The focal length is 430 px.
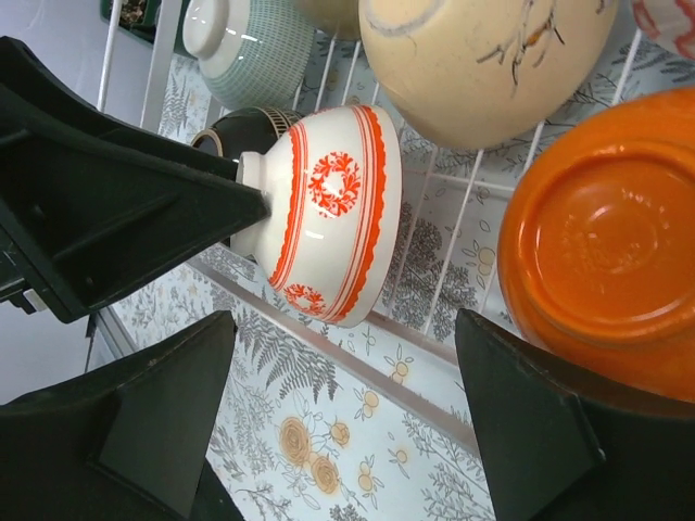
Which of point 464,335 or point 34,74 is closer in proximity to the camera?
point 464,335

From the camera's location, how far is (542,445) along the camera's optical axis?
0.271 feet

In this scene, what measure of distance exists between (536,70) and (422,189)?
0.431ft

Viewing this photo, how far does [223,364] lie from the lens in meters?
0.14

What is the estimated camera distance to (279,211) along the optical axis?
181mm

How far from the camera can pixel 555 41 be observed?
0.482ft

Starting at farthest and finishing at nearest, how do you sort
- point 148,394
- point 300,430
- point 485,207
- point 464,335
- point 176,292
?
1. point 176,292
2. point 300,430
3. point 485,207
4. point 464,335
5. point 148,394

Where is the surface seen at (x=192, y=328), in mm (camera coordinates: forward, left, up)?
(123, 45, -18)

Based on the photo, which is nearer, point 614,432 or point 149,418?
point 614,432

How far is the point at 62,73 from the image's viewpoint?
56.2cm

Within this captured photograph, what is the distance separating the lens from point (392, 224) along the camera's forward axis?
170 millimetres

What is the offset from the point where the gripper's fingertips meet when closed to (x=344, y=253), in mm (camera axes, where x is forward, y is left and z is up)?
(24, 0, 24)

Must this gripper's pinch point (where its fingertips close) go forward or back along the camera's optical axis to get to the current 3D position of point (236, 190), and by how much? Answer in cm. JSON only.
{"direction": "forward", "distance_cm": 2.5}

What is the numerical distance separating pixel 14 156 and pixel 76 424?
0.393ft

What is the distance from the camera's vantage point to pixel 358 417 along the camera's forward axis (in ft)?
1.03

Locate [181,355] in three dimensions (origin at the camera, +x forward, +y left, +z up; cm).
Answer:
(10.4, 4.0, -2.2)

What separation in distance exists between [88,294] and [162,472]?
9.2cm

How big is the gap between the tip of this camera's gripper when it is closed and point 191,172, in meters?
0.08

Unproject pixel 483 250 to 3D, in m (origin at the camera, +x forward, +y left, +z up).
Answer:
(0.253, -0.081, 0.009)

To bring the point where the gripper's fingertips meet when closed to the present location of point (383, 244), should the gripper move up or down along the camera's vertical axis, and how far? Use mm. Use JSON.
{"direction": "up", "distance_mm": 27}

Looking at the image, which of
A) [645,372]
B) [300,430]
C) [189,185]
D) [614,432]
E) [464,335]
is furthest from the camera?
[300,430]

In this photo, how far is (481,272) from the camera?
253 millimetres

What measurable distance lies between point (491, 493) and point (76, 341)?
0.81 metres

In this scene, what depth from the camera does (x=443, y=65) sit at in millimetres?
156

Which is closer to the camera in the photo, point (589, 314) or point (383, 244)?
point (589, 314)

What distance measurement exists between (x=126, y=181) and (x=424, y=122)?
12.1 centimetres

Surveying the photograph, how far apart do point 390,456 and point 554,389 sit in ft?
0.79
